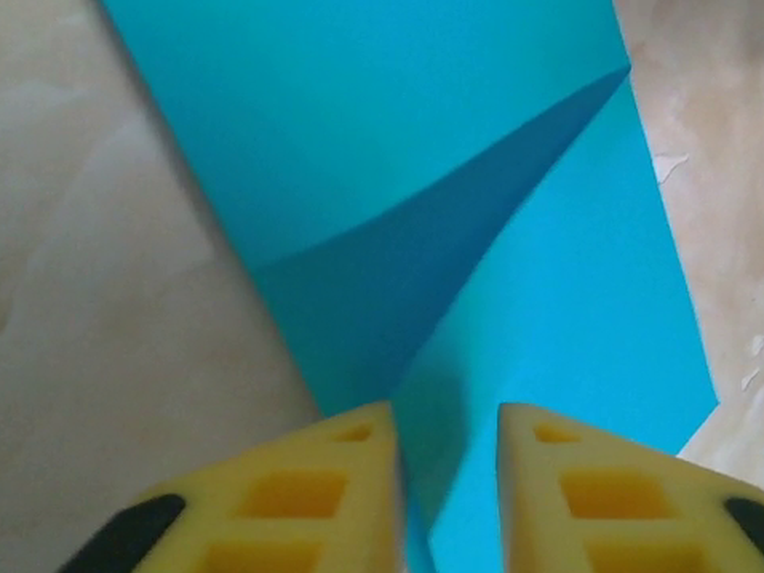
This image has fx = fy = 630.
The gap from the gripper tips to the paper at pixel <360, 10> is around 69 millimeters.
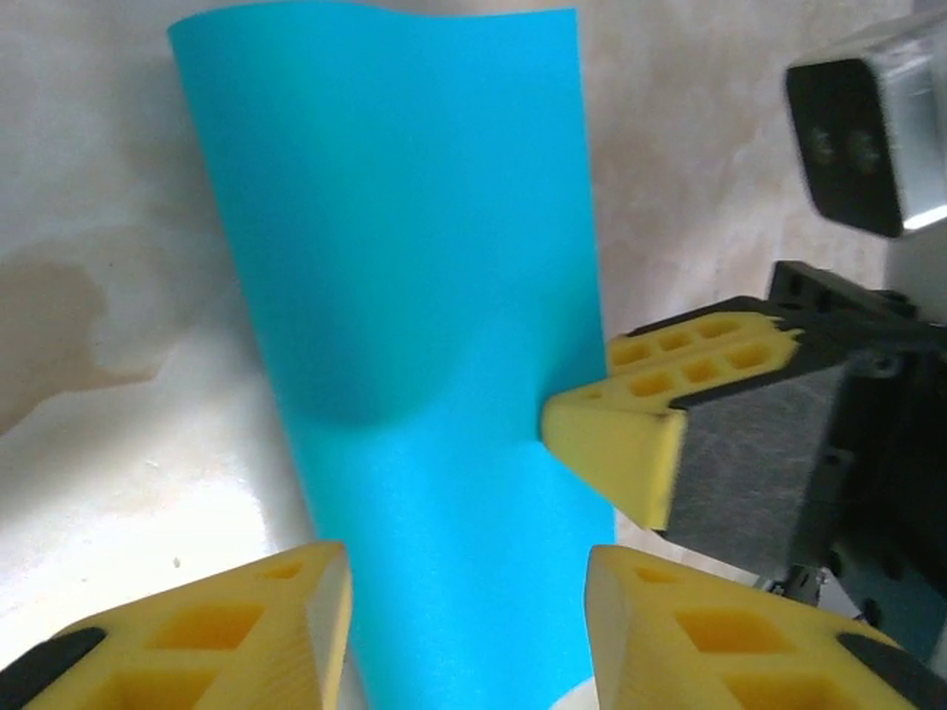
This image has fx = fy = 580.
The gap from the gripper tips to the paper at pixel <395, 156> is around 74 millimeters.
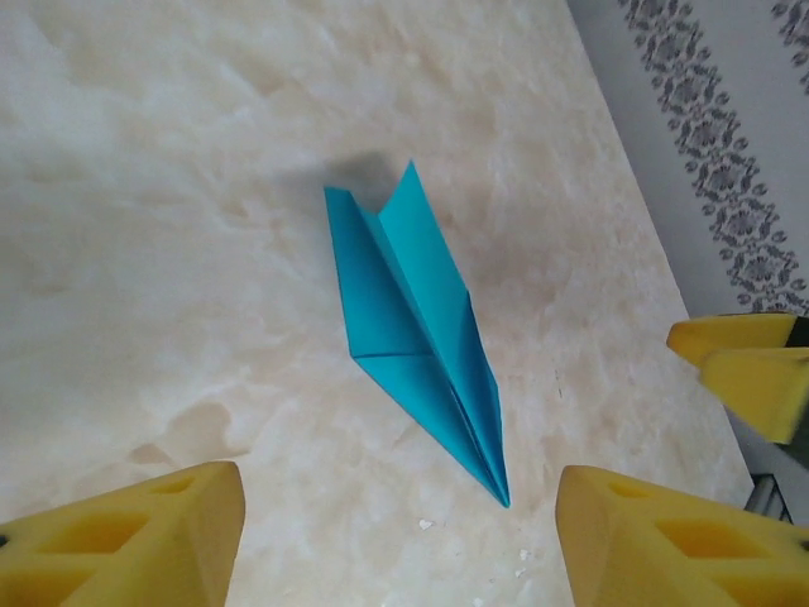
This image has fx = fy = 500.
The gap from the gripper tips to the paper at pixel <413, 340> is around 196 millimeters.
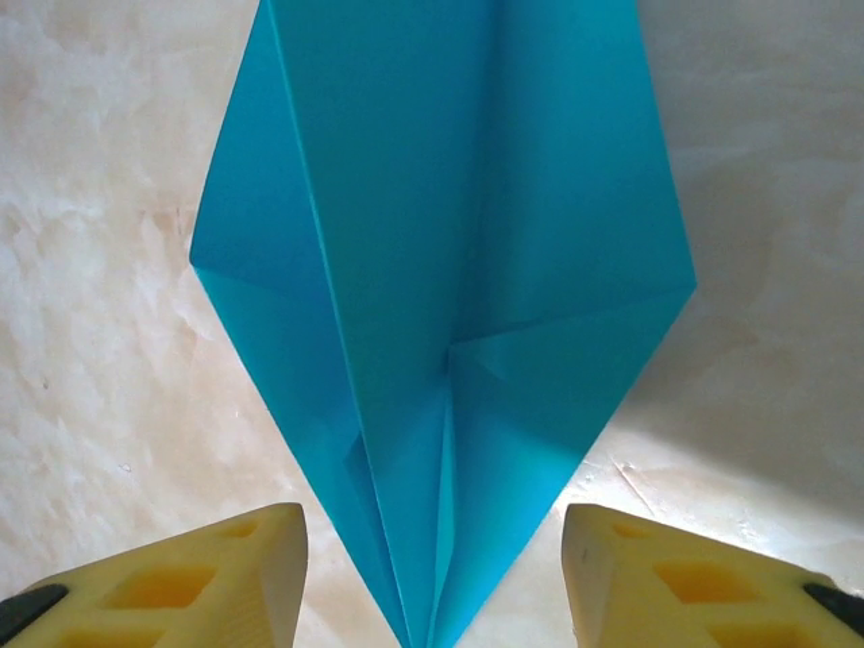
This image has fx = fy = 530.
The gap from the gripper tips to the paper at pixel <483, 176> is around 65 millimeters.
